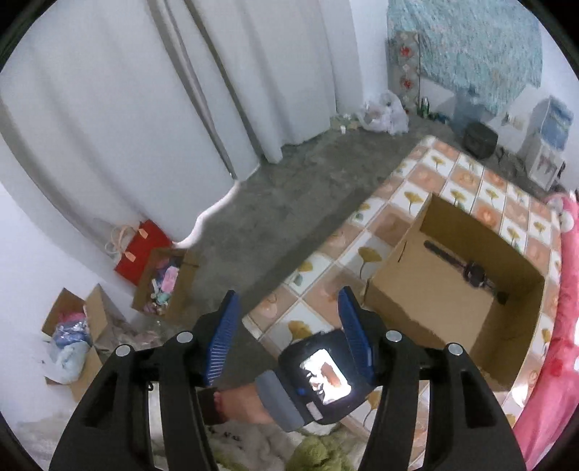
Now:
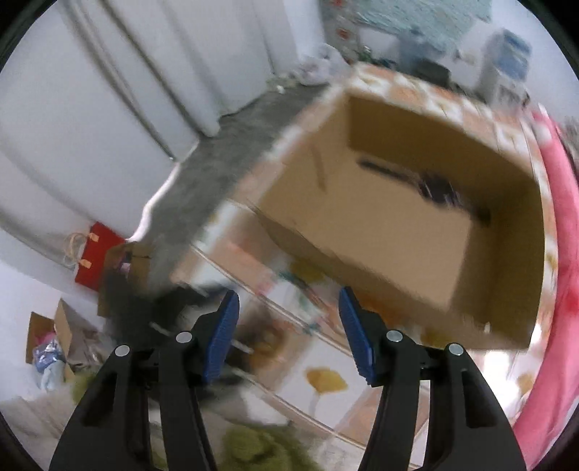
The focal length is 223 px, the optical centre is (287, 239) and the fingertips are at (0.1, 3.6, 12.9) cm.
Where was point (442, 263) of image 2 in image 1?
[468, 327]
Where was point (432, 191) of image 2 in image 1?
[472, 275]
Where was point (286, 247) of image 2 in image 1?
[371, 304]
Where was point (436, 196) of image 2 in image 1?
[473, 279]
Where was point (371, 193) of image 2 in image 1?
[431, 270]
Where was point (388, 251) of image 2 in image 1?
[435, 314]
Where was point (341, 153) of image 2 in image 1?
[416, 235]
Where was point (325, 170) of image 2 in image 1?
[405, 251]
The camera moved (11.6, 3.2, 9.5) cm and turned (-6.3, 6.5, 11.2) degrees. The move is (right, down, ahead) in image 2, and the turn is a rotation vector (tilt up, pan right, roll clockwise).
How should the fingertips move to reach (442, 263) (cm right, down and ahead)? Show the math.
Match in image 1: (468, 327)
Lens distortion: too large to triangulate
Depth ≈ 23.6 cm
Right of the camera ≈ 20.1 cm
Down from the camera ≈ 3.0 cm
From the fingertips = (right, down, depth) − fingertips = (20.1, 3.0, 23.6) − (0.1, 3.6, 12.9) = (20.0, -0.6, 10.7) cm
Would the fingertips close on that exact spot? no
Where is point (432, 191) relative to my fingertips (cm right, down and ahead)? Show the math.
Match in image 1: (472, 275)
Lens distortion: too large to triangulate
Depth ≈ 26.3 cm
Right of the camera ≈ 20.8 cm
Down from the camera ≈ -6.9 cm
From the fingertips = (right, down, depth) − fingertips = (20.8, -6.9, 26.3) − (0.1, 3.6, 12.9) = (20.7, -10.5, 13.4) cm
Would the fingertips close on that exact spot? no
